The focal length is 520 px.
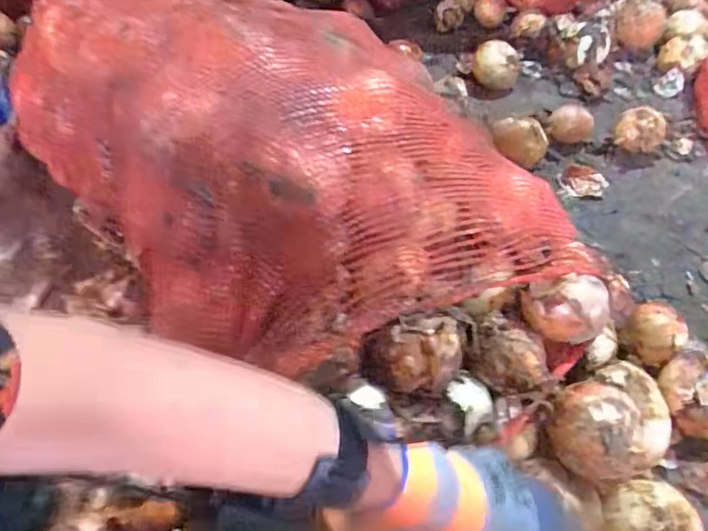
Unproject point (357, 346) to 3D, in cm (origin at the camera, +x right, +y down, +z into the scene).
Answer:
(0.5, 7.4, 48.1)

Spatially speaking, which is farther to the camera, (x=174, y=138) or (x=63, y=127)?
(x=63, y=127)

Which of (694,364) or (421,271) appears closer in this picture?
(421,271)

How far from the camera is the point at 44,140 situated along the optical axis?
0.644 m

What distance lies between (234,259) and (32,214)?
48.1cm

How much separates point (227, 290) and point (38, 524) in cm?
29.9

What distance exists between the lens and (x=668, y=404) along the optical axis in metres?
0.539

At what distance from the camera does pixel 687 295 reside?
2.215 ft

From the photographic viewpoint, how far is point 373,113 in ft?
1.541

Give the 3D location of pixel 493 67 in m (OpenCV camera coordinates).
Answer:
(0.259, -0.365, 0.934)

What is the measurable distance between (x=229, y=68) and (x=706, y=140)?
838mm

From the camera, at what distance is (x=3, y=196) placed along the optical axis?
2.487ft

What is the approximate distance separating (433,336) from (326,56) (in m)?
0.289

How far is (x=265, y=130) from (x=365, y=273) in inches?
5.79

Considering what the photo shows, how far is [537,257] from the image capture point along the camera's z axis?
0.495m

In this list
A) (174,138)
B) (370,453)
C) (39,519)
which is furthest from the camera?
(39,519)

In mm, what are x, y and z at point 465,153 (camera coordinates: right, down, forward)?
(109, -109, 496)

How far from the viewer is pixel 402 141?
475 millimetres

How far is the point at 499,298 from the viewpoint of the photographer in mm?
533

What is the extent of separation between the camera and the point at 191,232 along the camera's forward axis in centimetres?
44.2

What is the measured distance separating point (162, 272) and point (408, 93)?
0.275 m

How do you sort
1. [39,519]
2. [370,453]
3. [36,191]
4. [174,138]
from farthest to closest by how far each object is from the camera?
[36,191] → [39,519] → [174,138] → [370,453]

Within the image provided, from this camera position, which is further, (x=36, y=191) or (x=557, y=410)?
(x=36, y=191)
